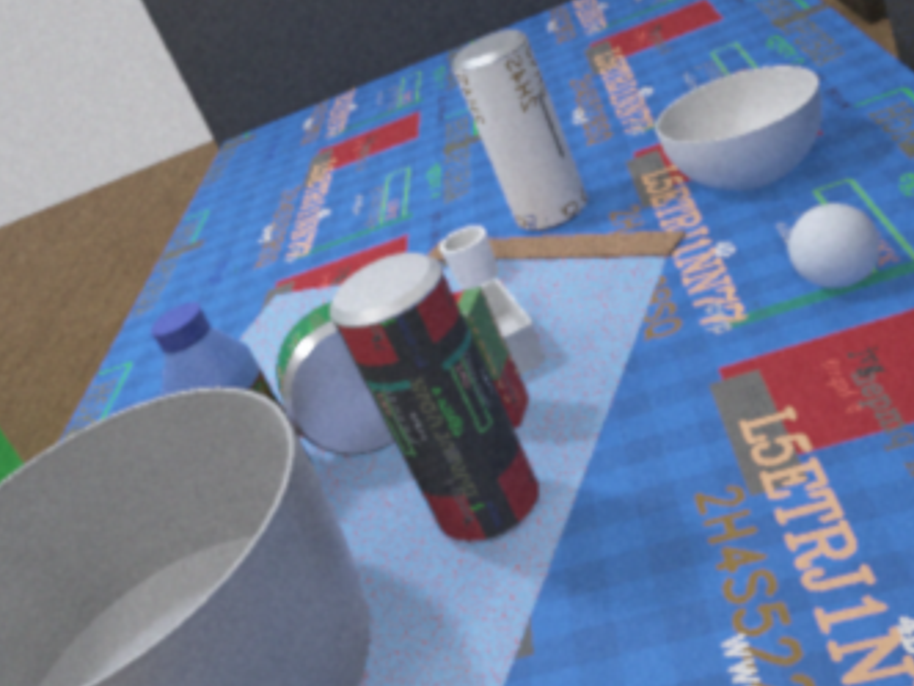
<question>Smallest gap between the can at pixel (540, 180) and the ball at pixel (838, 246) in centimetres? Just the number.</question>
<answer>20</answer>
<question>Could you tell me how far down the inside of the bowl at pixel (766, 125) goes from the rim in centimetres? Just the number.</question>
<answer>5</answer>
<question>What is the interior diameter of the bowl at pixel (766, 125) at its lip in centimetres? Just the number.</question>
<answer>10</answer>
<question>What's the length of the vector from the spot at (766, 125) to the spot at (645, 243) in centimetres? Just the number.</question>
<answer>10</answer>
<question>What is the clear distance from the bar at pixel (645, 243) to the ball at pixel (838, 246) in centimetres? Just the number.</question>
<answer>9</answer>
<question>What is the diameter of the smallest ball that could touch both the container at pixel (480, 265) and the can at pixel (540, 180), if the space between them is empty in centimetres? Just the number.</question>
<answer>4</answer>
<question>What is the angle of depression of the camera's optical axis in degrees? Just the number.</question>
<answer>29</answer>
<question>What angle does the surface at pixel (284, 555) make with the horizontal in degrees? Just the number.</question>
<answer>89</answer>
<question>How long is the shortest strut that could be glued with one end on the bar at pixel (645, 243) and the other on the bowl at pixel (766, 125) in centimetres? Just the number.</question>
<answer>4</answer>
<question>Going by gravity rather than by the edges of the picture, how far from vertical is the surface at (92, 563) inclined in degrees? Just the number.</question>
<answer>7</answer>
